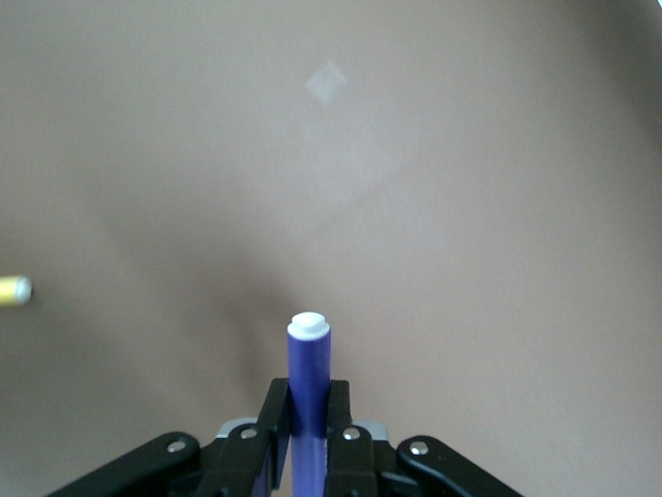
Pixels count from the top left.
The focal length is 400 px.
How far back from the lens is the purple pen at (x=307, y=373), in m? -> 0.142 metres
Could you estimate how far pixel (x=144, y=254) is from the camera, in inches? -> 13.1 inches
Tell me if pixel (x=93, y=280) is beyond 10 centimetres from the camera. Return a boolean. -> true
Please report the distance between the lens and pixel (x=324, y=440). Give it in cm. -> 15.2 centimetres
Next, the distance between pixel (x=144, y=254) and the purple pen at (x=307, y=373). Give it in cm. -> 24.5 centimetres
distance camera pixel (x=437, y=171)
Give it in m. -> 0.341 metres
